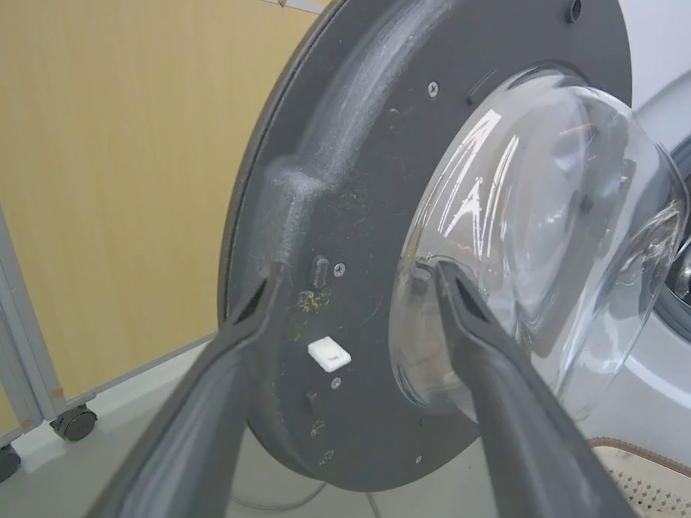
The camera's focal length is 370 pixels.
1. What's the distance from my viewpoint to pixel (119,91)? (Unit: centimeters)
Roughly 62.1 centimeters from the viewpoint.
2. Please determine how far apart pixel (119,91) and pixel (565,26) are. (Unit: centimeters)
Looks like 66.1 centimeters.
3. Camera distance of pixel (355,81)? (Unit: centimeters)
About 17.7 centimeters.
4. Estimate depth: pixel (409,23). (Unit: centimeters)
I'd say 17.6 centimeters.
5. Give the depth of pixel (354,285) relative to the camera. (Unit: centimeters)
Its depth is about 20.8 centimeters.
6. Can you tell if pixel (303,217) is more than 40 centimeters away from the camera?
No.
